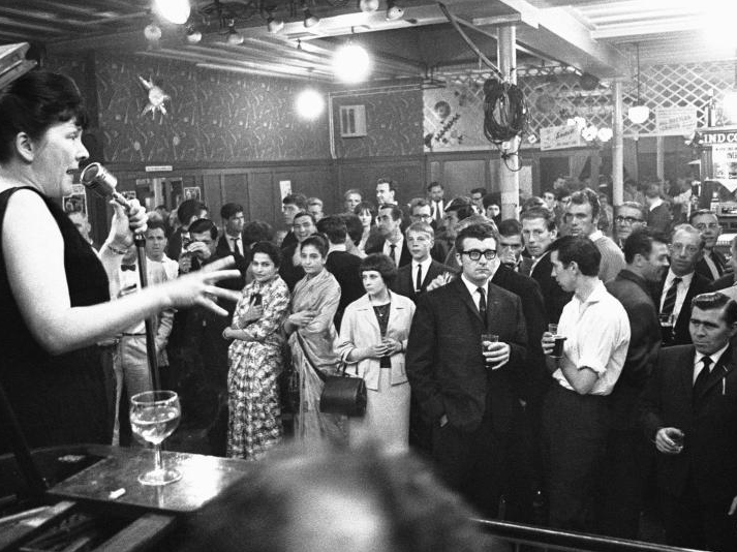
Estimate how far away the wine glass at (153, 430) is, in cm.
177.0
